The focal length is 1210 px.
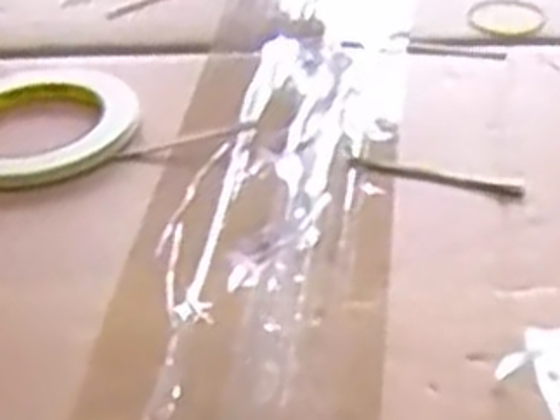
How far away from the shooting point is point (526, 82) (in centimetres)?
66.1

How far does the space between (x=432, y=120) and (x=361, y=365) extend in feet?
0.65

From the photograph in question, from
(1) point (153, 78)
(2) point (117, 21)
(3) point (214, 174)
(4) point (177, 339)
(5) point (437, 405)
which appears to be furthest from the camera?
(2) point (117, 21)

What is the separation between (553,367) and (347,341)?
96 mm

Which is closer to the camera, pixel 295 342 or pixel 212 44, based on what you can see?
pixel 295 342

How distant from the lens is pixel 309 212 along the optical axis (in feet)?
1.83

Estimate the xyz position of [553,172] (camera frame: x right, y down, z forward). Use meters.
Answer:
(0.131, -0.018, 0.581)

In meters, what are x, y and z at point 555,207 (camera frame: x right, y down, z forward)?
(0.126, -0.001, 0.554)

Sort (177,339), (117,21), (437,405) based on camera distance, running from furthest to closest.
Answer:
(117,21), (177,339), (437,405)

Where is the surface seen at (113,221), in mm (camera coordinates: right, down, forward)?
(-79, 5, 576)

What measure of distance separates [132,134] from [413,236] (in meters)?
0.19

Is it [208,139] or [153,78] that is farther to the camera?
[153,78]

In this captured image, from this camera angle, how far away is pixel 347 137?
23.92 inches

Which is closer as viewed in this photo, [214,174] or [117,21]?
[214,174]

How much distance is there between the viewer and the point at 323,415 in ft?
1.43

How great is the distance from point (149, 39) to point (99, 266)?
0.805ft

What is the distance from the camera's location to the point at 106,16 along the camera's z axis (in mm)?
788

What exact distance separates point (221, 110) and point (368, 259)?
0.17 m

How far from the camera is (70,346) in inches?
19.49

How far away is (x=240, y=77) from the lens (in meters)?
0.69

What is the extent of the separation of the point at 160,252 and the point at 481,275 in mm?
146

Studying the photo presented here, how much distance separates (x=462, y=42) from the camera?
70.0 centimetres

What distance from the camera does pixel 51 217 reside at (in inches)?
22.89
